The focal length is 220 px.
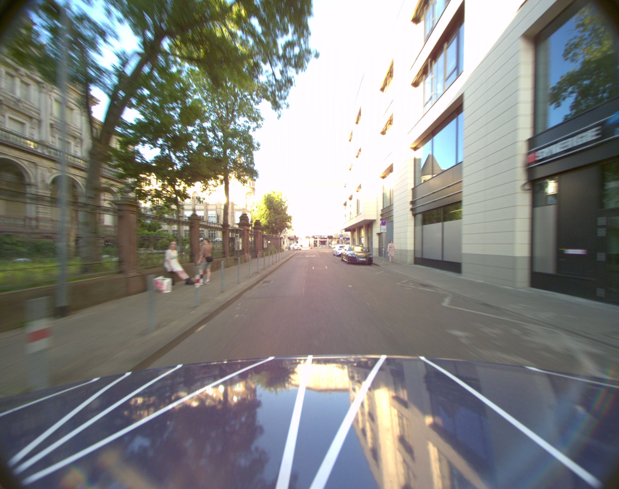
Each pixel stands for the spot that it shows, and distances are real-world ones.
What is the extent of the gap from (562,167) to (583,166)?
1.72 ft

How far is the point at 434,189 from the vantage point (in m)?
12.4

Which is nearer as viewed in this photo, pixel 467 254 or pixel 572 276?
pixel 572 276

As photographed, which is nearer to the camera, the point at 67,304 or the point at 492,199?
the point at 67,304

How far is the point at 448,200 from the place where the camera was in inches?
442

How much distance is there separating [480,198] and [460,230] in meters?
2.35

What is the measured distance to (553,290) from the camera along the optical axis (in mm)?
6575

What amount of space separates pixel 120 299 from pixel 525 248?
1202cm

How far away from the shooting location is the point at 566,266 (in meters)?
6.23

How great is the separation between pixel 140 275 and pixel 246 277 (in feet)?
13.5

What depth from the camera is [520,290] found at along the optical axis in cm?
725

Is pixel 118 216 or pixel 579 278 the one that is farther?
pixel 579 278

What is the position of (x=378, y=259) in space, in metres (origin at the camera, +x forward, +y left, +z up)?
(19.79, -6.16, -1.17)

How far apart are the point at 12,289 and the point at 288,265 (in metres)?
12.7

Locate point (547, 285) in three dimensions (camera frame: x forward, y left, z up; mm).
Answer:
(6733, -7343, -1194)

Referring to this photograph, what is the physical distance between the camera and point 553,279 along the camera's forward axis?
6.54 m

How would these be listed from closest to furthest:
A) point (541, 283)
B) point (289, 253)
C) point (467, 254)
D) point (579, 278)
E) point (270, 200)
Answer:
point (579, 278), point (541, 283), point (467, 254), point (289, 253), point (270, 200)

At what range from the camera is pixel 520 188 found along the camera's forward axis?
23.4 ft

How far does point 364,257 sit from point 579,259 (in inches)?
406

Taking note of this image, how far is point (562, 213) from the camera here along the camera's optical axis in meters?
6.28

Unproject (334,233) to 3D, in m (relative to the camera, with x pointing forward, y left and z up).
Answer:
(55.43, -6.08, 3.33)

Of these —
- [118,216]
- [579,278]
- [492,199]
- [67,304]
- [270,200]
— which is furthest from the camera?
[270,200]

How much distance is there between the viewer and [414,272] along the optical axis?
12.6 m
